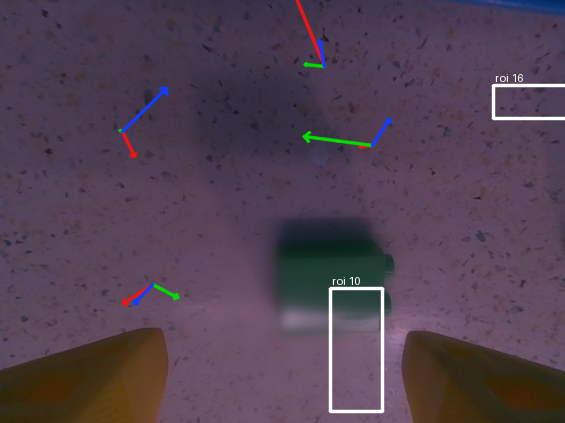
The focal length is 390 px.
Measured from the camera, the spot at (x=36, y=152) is 14 centimeters away.
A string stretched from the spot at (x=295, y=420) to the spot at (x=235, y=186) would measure 11 centimeters.
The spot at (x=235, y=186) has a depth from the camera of 14 centimeters.
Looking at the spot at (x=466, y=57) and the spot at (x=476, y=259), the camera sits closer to the spot at (x=466, y=57).
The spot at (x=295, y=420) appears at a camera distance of 17 centimeters.
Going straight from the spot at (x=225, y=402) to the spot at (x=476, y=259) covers 12 centimeters.
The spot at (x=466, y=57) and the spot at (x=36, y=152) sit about 16 centimeters from each other.
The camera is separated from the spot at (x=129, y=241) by 15 centimeters.
